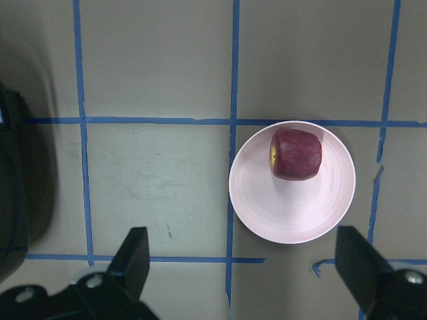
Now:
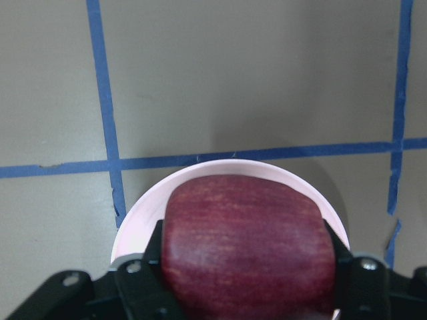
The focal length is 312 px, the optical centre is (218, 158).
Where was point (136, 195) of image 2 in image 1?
[243, 139]
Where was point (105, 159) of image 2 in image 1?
[229, 118]
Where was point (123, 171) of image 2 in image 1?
[237, 125]
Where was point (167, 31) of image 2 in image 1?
[270, 55]
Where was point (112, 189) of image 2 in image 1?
[230, 134]
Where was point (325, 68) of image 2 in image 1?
[348, 80]
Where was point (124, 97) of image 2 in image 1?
[244, 86]
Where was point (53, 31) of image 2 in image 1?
[213, 50]
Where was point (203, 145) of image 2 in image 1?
[281, 115]
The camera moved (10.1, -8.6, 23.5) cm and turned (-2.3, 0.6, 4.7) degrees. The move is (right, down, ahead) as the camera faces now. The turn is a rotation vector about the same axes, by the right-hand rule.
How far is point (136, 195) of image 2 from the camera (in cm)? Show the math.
Same point in image 1: (243, 139)
Lens distortion: small
Corrected for the turn = (243, 139) rotated by (2.3, -0.6, -4.7) degrees = (238, 125)
Disparity in x = 238 - 136 = 102 px
Pixels from centre = 238 - 218 = 20 px
Depth = (focal length · move right - pixels from centre · move ahead) / disparity = (312 · 10.1 - 20 · 23.5) / 102 = (3151.2 - 470) / 102 = 2681.2 / 102 = 26.3 cm
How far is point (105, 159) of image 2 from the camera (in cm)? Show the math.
Same point in image 1: (229, 118)
Lens distortion: small
Corrected for the turn = (229, 118) rotated by (2.3, -0.6, -4.7) degrees = (222, 105)
Disparity in x = 222 - 105 = 117 px
Pixels from centre = 222 - 218 = 4 px
Depth = (focal length · move right - pixels from centre · move ahead) / disparity = (312 · 10.1 - 4 · 23.5) / 117 = (3151.2 - 94) / 117 = 3057.2 / 117 = 26.1 cm
